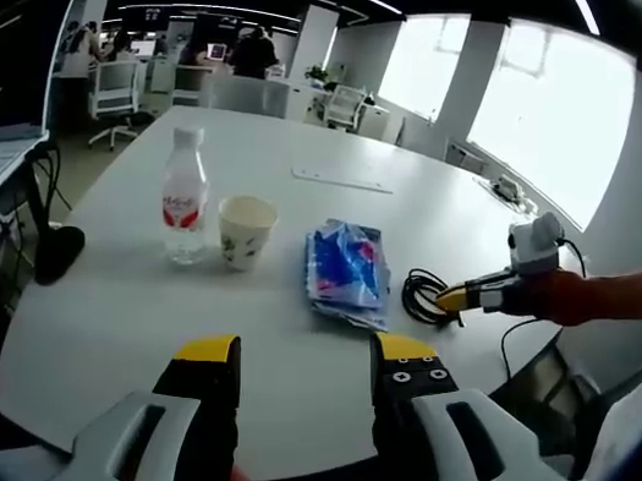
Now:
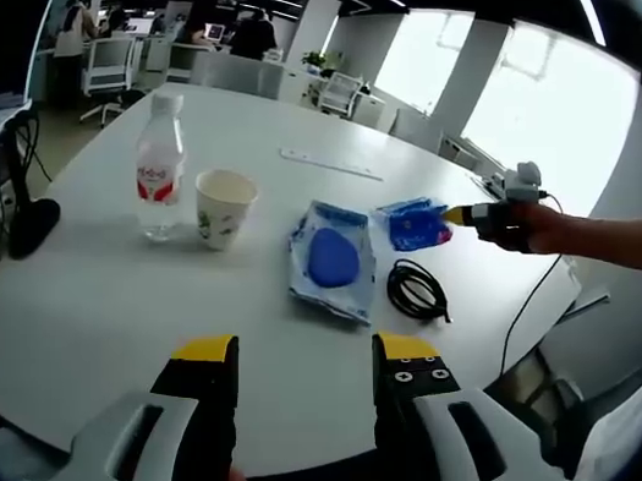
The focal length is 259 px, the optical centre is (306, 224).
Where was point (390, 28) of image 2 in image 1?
[389, 37]
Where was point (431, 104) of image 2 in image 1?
[435, 111]
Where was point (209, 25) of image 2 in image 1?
[211, 45]
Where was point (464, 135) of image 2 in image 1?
[469, 139]
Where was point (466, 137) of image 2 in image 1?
[472, 141]
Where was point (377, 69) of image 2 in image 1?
[379, 79]
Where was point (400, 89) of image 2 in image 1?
[403, 98]
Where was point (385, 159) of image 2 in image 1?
[394, 172]
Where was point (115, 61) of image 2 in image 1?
[121, 84]
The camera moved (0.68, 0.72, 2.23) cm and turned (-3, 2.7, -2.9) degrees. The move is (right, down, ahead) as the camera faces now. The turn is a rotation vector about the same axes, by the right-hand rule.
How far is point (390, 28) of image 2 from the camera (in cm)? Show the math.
In image 1: (389, 37)
Lens distortion: too large to triangulate
Estimated depth ≈ 355.8 cm
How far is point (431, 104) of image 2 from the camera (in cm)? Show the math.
In image 1: (435, 111)
Lens distortion: too large to triangulate
Estimated depth ≈ 295.0 cm
